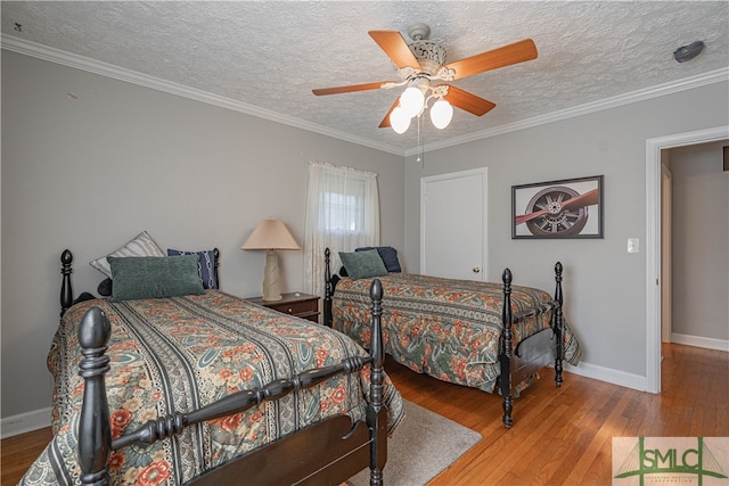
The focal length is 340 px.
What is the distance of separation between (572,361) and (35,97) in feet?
14.8

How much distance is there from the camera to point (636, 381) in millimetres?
2945

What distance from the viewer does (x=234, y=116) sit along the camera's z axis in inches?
127

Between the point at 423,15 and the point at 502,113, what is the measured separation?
1.84 metres

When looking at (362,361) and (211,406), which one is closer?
(211,406)

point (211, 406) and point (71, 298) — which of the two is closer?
point (211, 406)

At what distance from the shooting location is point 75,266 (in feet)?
7.91

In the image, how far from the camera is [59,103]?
238cm

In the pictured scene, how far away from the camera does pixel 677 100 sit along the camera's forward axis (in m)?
2.80

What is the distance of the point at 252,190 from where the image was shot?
3.35 metres

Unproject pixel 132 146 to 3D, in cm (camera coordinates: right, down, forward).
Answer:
(-180, -75, 267)

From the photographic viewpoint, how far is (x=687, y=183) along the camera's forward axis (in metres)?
4.13

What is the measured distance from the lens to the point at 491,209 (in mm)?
3949

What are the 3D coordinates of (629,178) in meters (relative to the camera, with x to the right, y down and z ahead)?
(2.34, -0.57, 3.02)

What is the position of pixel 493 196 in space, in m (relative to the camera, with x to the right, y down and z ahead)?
(1.48, -0.54, 3.93)

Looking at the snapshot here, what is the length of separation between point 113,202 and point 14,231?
0.57 meters

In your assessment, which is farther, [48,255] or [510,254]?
[510,254]

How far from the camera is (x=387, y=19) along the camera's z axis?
6.49 feet

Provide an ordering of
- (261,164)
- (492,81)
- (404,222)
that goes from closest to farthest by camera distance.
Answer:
1. (492,81)
2. (261,164)
3. (404,222)

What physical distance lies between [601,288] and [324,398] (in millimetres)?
2981

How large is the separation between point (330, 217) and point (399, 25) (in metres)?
2.26

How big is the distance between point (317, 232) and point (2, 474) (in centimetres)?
279

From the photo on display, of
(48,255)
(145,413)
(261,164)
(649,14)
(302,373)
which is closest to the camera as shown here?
(145,413)
